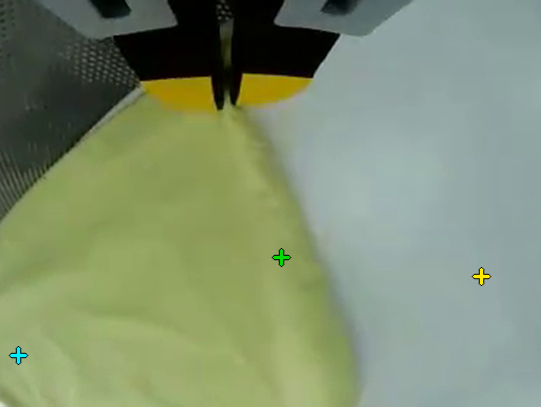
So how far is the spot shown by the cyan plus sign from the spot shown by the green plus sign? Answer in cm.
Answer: The 3D distance between the spot shown by the cyan plus sign and the spot shown by the green plus sign comes to 23.2 centimetres.
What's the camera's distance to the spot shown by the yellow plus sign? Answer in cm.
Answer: Relative to the camera, the spot shown by the yellow plus sign sits at a depth of 15.1 centimetres.
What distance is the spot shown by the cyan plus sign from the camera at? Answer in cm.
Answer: The range from the camera to the spot shown by the cyan plus sign is 17.1 centimetres.
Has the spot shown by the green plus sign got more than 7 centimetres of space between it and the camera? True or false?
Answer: true
